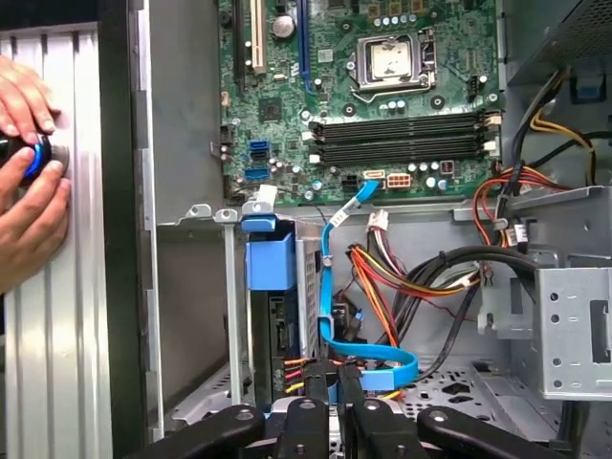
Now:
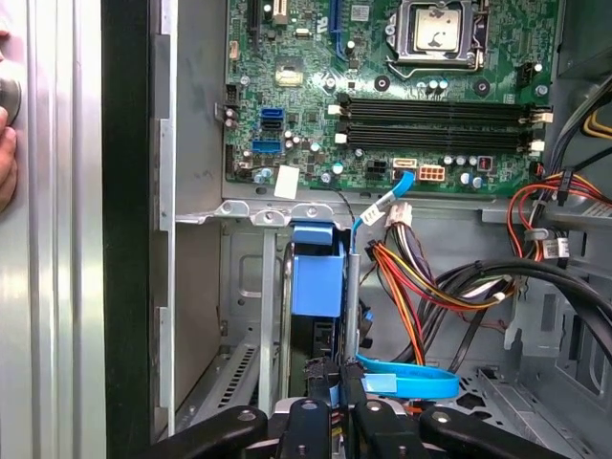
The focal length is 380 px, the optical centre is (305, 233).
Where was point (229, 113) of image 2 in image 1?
[224, 149]
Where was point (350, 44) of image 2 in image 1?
[317, 81]
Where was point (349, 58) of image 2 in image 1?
[319, 93]
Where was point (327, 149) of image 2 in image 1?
[308, 170]
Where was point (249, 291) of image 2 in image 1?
hidden
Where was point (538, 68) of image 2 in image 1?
[483, 79]
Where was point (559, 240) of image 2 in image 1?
[516, 226]
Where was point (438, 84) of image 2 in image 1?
[396, 104]
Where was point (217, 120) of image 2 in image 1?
[214, 156]
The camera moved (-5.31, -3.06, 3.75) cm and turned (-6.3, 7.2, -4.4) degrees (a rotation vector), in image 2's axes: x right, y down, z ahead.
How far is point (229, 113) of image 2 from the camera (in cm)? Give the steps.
Match in image 1: (224, 149)
Lens distortion: small
Without the rotation = (224, 149) rotated by (6.3, -7.2, 4.4) degrees = (178, 92)
Disparity in x = 178 - 229 = -51 px
Pixels from centre = 178 - 305 = -127 px
Depth = (focal length · move right - pixels from centre · move ahead) / disparity = (380 · (-5.31) - (-127) · 3.75) / (-51) = (-2017.8 - (-476.25)) / (-51) = -1541.55 / (-51) = 30.2 cm
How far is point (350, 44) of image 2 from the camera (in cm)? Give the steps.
Match in image 1: (317, 81)
Lens distortion: small
Without the rotation = (317, 81) rotated by (6.3, -7.2, 4.4) degrees = (282, 29)
Disparity in x = 282 - 350 = -68 px
Pixels from centre = 282 - 305 = -23 px
Depth = (focal length · move right - pixels from centre · move ahead) / disparity = (380 · (-5.31) - (-23) · 3.75) / (-68) = (-2017.8 - (-86.25)) / (-68) = -1931.55 / (-68) = 28.4 cm
